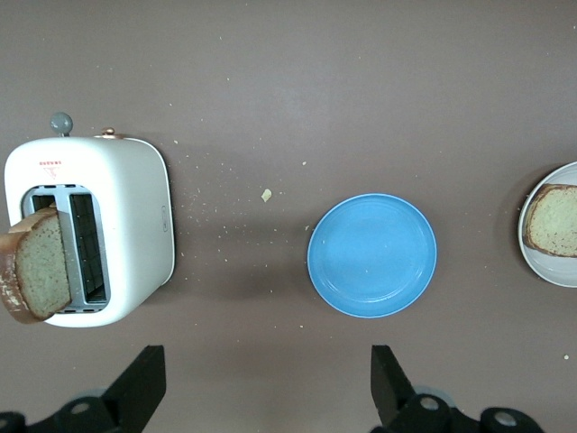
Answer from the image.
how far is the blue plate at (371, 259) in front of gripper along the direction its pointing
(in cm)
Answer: 39.0 centimeters.
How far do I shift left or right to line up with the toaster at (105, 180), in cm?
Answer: 19.4 centimeters left.
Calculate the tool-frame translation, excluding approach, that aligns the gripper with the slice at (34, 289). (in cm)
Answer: 24.8 centimeters left, 2.2 centimeters down.
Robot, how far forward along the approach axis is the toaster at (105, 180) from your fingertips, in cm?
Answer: 22.4 centimeters.
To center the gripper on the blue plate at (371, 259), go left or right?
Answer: Right.
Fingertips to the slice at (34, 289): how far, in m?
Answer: 0.308 meters.
